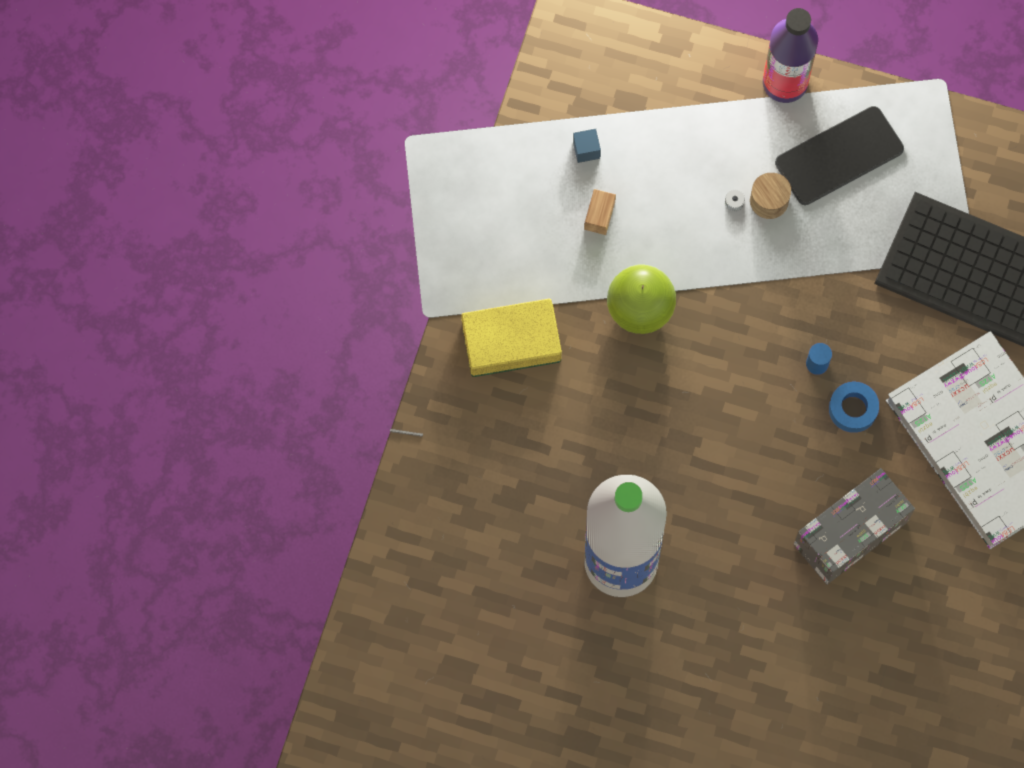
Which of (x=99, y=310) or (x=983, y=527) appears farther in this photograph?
(x=99, y=310)

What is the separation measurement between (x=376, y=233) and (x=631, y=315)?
1.045 meters

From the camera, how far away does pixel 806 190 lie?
317.8 centimetres

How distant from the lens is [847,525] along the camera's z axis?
2.991 metres

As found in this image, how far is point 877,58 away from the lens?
13.512 ft

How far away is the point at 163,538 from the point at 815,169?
1.263 meters

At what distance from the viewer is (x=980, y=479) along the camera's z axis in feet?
10.003

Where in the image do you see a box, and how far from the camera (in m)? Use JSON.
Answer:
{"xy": [853, 526], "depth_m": 2.991}

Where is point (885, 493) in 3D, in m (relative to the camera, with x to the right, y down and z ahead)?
(0.439, 0.129, 3.002)

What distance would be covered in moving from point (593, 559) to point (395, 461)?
0.305 meters

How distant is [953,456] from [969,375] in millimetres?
104

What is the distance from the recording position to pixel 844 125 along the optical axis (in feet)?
10.508

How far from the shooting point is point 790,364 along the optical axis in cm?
312.2

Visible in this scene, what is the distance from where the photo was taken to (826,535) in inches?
117.64

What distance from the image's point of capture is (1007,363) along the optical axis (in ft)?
10.142

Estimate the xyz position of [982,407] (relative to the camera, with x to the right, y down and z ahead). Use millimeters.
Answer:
(566, 28, 3075)

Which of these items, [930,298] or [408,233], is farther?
[408,233]

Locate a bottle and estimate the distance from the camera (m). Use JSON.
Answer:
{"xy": [624, 535], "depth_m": 2.799}
